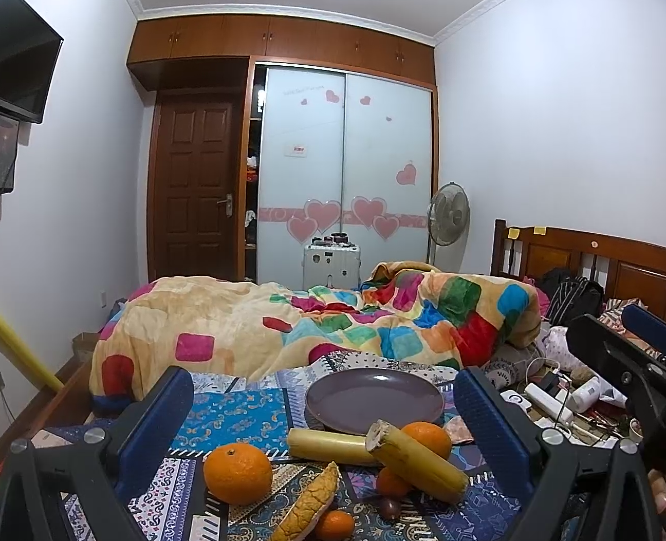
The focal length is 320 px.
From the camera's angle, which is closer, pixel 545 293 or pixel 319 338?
pixel 319 338

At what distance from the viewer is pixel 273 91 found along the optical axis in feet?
6.68

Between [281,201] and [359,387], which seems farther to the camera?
[281,201]

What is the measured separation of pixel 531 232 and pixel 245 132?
192.8 centimetres

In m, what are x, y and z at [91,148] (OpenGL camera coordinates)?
(-1.493, 0.777, -1.429)

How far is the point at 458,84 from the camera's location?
6.599 feet

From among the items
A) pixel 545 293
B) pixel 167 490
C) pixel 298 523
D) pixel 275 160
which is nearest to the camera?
pixel 298 523

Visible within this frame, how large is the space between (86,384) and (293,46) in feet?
8.00

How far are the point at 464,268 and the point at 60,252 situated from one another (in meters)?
2.54

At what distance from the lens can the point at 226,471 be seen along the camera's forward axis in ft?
0.73

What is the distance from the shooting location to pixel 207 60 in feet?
6.11

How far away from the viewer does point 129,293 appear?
225.5cm

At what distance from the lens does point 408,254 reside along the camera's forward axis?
96.68 inches

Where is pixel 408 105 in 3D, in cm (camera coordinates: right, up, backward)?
(61.8, 134.3, -227.8)

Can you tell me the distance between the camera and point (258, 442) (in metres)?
0.33

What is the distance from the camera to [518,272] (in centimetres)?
160.1

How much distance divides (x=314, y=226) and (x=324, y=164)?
46.0 cm

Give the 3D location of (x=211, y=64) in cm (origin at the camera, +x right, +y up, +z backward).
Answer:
(-91.7, 160.0, -193.2)

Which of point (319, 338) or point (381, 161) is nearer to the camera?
point (319, 338)

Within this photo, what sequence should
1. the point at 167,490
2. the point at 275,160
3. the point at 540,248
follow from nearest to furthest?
the point at 167,490, the point at 540,248, the point at 275,160

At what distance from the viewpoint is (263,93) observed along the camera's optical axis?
79.95 inches

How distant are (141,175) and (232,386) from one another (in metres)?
2.60

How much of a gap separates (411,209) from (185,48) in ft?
7.18
